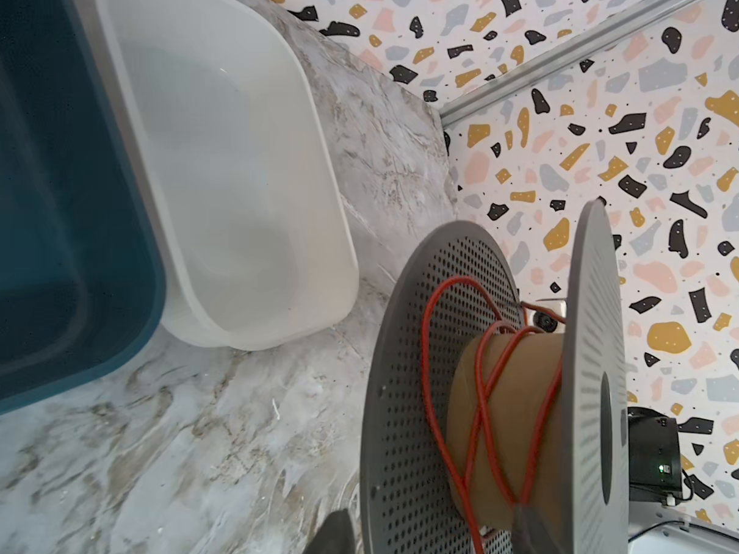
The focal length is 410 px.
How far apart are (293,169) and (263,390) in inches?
7.51

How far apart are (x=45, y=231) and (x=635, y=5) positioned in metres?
0.80

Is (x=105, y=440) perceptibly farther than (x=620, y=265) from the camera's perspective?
No

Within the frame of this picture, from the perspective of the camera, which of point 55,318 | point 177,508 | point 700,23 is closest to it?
point 55,318

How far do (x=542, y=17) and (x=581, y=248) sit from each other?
651 millimetres

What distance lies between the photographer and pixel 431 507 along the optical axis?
14.5 cm

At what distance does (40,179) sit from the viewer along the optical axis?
0.28 meters

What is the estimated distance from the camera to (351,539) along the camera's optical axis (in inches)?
3.74

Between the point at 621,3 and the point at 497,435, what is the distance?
0.74 metres

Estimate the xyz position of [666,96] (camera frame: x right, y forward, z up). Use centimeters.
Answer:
(49.0, 62.4, 27.9)

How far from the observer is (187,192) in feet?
1.16

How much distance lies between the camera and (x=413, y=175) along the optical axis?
0.66 meters

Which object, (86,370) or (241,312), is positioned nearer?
(86,370)

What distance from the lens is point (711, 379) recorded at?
60.2 cm

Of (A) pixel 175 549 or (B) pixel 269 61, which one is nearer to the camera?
(A) pixel 175 549

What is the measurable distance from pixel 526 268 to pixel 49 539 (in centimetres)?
73.0

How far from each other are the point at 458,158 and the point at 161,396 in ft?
2.30

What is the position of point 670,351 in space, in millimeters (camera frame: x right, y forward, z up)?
(526, 635, -121)

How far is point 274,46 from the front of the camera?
382mm

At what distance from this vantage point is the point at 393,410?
135 mm

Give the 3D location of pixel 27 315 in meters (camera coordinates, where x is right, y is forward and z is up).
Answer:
(-0.182, 0.257, -0.021)

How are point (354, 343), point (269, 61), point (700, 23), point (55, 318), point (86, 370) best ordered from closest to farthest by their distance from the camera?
point (86, 370)
point (55, 318)
point (269, 61)
point (354, 343)
point (700, 23)

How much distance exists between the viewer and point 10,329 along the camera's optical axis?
0.822 feet
